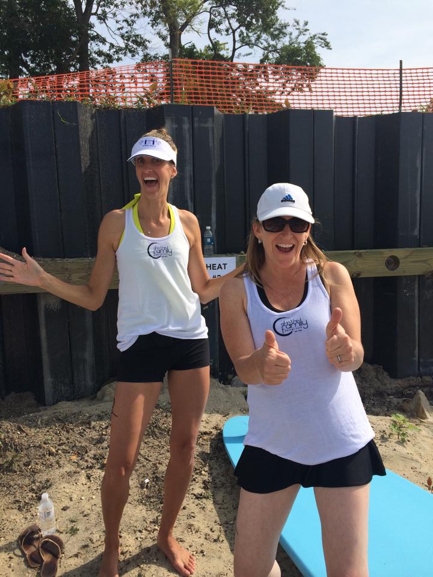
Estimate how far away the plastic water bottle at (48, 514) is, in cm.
287.7
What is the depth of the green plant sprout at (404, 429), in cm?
397.5
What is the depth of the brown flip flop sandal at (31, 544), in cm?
272.5
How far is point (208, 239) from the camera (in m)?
4.62
